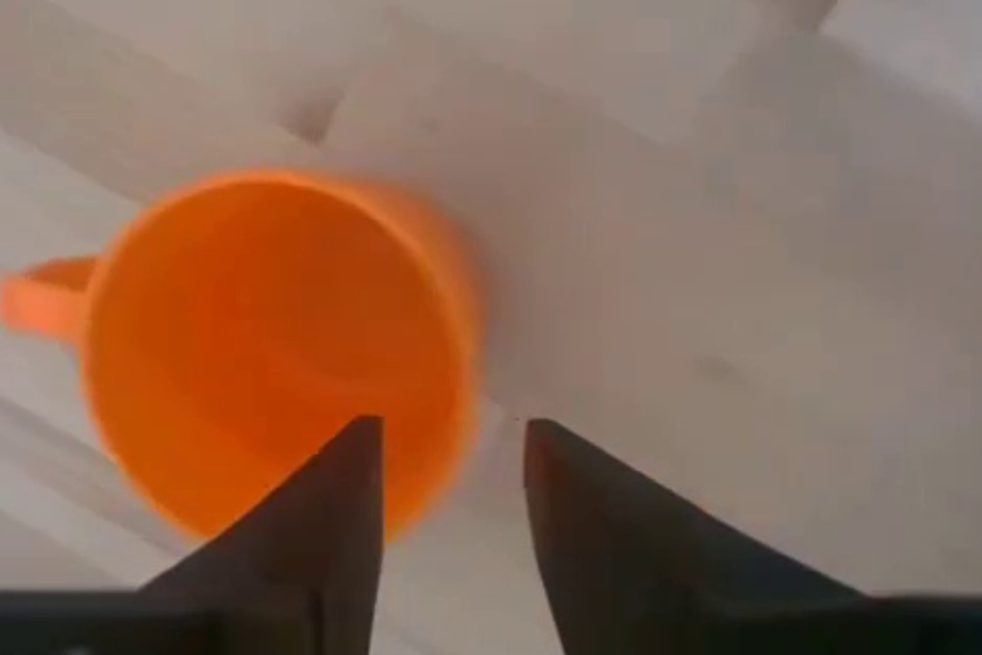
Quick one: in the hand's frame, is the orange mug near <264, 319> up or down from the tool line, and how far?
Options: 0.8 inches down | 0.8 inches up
0.8 inches down
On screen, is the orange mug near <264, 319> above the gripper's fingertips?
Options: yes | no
yes
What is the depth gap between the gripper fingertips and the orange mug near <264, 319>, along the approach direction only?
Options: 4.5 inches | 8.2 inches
4.5 inches
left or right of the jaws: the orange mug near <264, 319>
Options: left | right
left
